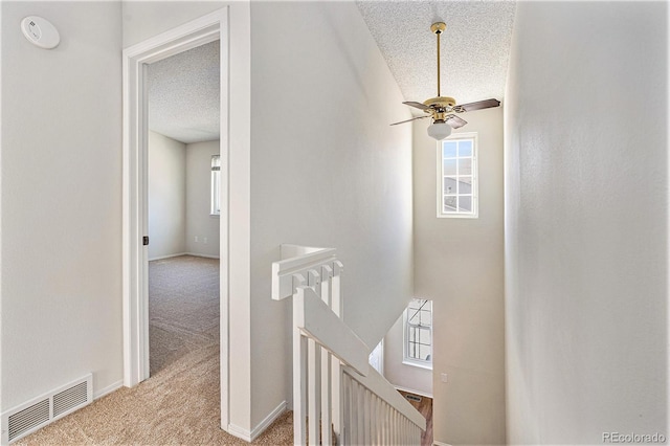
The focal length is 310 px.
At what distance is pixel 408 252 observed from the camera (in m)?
5.25

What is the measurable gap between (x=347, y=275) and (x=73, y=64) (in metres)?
2.22

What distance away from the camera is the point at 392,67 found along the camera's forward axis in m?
4.01

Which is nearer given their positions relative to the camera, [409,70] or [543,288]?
[543,288]

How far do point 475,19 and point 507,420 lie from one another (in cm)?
470

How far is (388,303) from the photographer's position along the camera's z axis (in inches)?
161

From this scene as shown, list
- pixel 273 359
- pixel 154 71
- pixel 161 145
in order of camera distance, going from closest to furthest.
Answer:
pixel 273 359 < pixel 154 71 < pixel 161 145

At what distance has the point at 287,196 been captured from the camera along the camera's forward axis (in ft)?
6.00

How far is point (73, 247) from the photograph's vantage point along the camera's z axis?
1.66 metres

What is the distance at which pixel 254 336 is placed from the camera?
1548 mm

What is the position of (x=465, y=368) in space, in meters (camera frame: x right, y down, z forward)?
(2.25, 2.50, 5.39)

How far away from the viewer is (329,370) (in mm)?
1275

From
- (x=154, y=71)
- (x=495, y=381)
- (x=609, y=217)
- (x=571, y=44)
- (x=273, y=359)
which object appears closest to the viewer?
(x=609, y=217)

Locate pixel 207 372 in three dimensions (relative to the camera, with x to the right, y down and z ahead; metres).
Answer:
(-0.85, 1.00, 2.10)

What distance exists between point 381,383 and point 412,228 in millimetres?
4297

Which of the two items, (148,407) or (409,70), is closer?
(148,407)

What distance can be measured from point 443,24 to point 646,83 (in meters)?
2.86

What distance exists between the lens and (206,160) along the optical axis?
747cm

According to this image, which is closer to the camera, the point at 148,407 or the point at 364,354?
the point at 364,354

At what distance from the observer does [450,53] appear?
352 cm

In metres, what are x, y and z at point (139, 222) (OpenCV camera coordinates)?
(-1.20, 0.00, 1.92)

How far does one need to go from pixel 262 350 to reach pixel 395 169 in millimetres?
3329

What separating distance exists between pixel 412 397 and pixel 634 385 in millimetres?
6931
